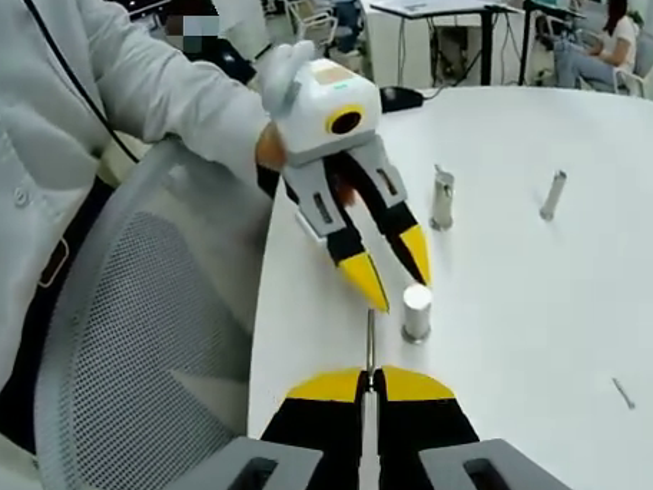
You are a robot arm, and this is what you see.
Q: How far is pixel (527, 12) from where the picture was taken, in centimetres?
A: 102.6 centimetres.
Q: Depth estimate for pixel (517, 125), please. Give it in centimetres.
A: 40.9 centimetres.
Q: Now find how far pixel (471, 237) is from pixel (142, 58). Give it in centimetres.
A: 42.3 centimetres.
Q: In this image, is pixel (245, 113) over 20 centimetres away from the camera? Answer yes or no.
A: Yes.
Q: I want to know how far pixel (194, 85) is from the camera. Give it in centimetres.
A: 26.9 centimetres.
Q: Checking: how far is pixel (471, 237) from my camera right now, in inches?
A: 11.6 inches.
